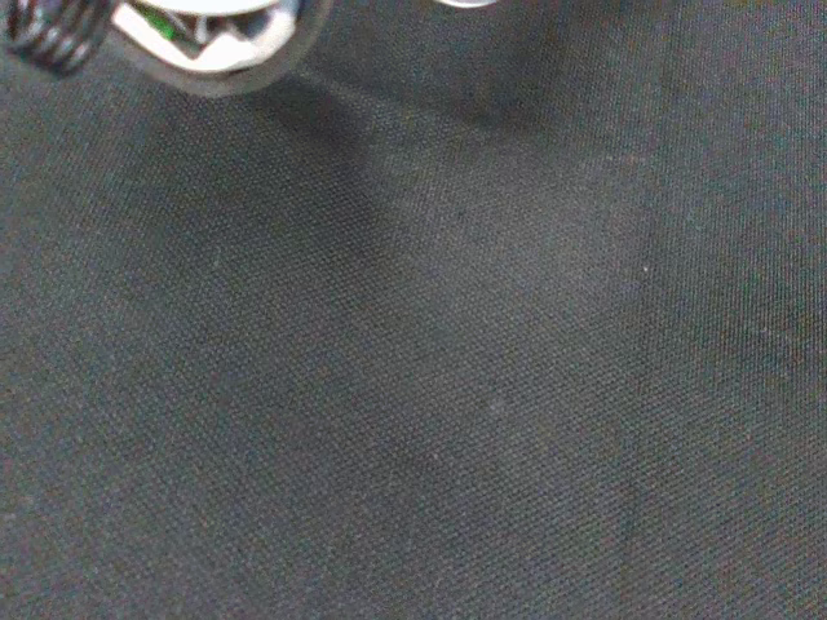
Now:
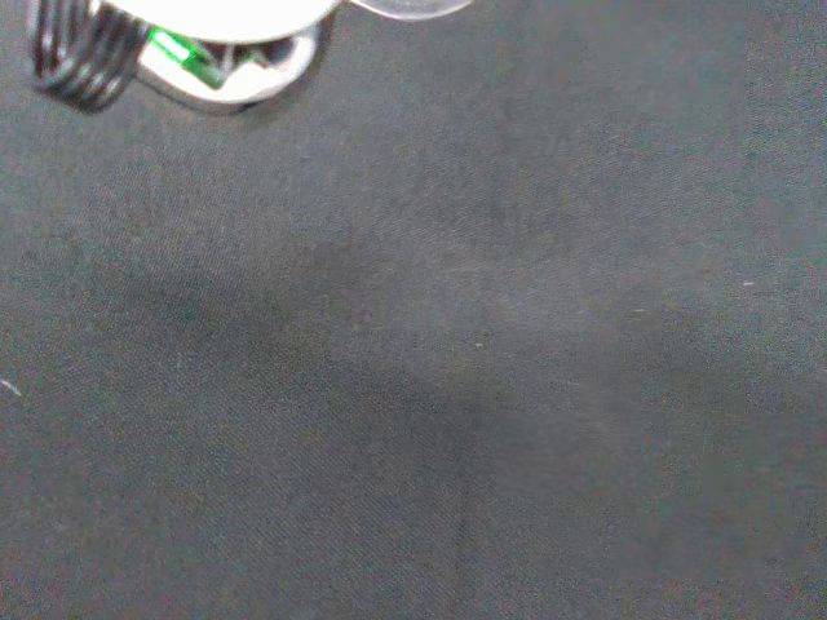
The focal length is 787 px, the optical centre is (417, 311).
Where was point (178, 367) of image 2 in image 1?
[213, 268]
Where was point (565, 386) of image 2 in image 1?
[760, 339]
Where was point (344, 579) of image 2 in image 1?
[445, 599]
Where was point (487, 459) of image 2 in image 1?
[651, 435]
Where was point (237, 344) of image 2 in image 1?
[298, 241]
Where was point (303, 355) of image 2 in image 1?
[392, 265]
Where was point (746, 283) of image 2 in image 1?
out of view
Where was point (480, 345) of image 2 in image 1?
[641, 270]
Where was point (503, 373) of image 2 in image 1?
[674, 314]
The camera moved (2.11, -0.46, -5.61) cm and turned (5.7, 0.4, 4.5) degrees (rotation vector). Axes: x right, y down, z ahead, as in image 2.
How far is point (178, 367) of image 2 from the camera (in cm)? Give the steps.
In image 1: (213, 268)
Lens distortion: small
With the camera's turn undone = (213, 268) rotated by (-5.7, -0.4, -4.5) degrees = (207, 363)
Shift in x = 207 - 178 = 29 px
Pixels from centre = 207 - 417 = -210 px
Depth = (focal length * move right - pixels from centre * move ahead) / shift = (787 * 2.11 - (-210) * (-5.61)) / 29 = (1660.57 - 1178.1) / 29 = 482.47 / 29 = 16.6 cm
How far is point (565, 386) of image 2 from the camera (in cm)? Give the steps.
In image 1: (760, 339)
Lens distortion: small
With the camera's turn undone = (760, 339) rotated by (-5.7, -0.4, -4.5) degrees = (760, 391)
Shift in x = 760 - 565 = 195 px
Pixels from centre = 760 - 417 = 343 px
Depth = (focal length * move right - pixels from centre * move ahead) / shift = (787 * 2.11 - 343 * (-5.61)) / 195 = (1660.57 - (-1924.23)) / 195 = 3584.8 / 195 = 18.4 cm
